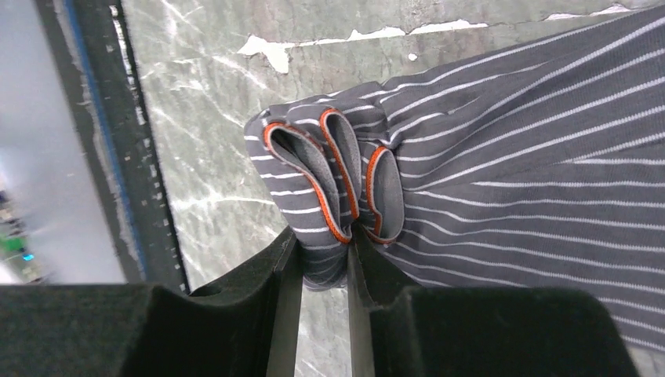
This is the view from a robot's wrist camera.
Determine whether the thin grey pinstriped cloth underwear is within 2 inches of the end-effector fingertips.
No.
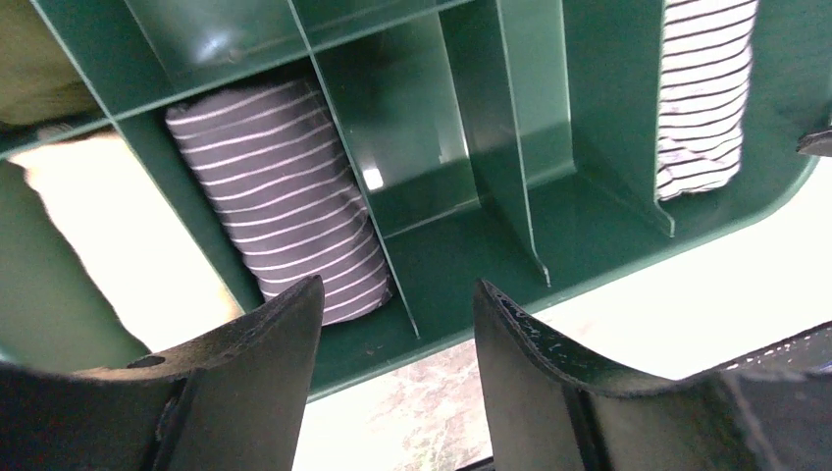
Determine whether the striped roll located at (255, 134) is within 6.7 inches of the end-effector fingertips.
Yes.
